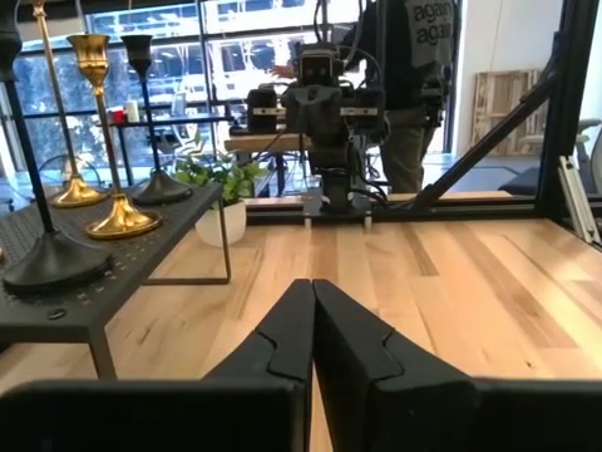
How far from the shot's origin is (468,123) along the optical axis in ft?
14.593

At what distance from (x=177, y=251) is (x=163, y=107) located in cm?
410.4

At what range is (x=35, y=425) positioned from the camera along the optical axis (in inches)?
1.32

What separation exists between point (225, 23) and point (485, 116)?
2.893 m

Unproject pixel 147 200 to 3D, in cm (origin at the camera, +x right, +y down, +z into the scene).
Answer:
(-17.0, -2.8, 43.8)

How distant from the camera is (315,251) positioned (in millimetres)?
652

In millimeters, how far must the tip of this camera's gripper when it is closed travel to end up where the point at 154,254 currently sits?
229

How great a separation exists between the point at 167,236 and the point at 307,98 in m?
0.313

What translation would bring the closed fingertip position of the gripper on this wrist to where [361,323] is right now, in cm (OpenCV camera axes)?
(0.8, -0.2, -3.2)

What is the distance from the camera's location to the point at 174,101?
431.3cm

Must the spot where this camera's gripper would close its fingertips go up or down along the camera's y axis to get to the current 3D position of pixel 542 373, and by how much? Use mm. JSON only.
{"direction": "down", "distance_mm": 110}

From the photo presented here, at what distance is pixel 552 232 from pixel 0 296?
0.737m

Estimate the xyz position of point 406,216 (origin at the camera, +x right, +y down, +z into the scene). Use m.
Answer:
(0.194, -0.017, 0.762)

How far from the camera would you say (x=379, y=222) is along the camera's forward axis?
29.95 inches

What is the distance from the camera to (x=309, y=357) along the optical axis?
2.61 inches

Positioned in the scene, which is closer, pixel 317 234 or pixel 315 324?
pixel 315 324

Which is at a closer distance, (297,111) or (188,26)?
(297,111)

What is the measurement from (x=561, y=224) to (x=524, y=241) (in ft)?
0.379

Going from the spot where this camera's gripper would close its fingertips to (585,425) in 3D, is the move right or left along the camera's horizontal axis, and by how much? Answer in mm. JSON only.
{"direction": "right", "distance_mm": 22}

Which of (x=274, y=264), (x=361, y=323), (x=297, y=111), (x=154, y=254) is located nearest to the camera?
(x=361, y=323)

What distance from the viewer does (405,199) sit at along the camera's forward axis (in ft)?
2.757

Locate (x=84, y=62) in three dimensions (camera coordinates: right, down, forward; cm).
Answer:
(-17.4, -13.1, 31.5)

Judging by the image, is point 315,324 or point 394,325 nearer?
point 315,324

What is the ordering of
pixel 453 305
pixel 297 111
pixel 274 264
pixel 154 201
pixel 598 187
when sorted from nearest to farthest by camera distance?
1. pixel 154 201
2. pixel 453 305
3. pixel 297 111
4. pixel 274 264
5. pixel 598 187

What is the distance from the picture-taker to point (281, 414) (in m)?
0.035

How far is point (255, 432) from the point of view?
0.035m

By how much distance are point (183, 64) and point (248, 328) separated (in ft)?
14.176
